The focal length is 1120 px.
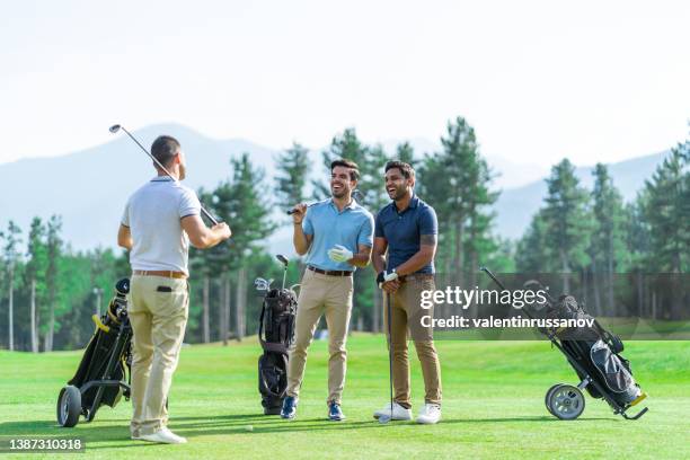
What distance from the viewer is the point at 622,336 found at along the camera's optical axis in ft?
45.0

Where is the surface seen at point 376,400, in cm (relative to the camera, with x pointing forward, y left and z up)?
(1507, -42, -231)

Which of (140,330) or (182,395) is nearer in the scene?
(140,330)

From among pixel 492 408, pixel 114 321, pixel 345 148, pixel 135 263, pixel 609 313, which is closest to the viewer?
pixel 135 263

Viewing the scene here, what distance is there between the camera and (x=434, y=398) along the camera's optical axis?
1067cm

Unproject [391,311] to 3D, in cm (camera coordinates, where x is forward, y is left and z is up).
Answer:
(1099, -46, -80)

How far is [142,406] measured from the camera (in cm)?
899

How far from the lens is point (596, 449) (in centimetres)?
866

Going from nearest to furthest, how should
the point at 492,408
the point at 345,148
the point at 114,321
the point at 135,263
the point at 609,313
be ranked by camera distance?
the point at 135,263 → the point at 114,321 → the point at 492,408 → the point at 609,313 → the point at 345,148

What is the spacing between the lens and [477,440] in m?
9.19

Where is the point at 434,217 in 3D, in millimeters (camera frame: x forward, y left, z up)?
(10539, -846, 122)

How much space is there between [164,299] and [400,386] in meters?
3.14

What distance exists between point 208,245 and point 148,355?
45.5 inches

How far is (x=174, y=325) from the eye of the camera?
8789mm

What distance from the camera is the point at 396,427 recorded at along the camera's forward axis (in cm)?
1012

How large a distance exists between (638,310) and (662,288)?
4171mm

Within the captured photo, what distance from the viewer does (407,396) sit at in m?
10.9

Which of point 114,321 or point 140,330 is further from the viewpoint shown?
point 114,321

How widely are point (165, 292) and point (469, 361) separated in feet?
94.5

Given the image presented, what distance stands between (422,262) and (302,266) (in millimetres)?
63258

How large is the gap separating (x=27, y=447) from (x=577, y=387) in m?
5.48

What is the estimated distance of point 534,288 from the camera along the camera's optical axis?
1172 centimetres

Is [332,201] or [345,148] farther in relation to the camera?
[345,148]
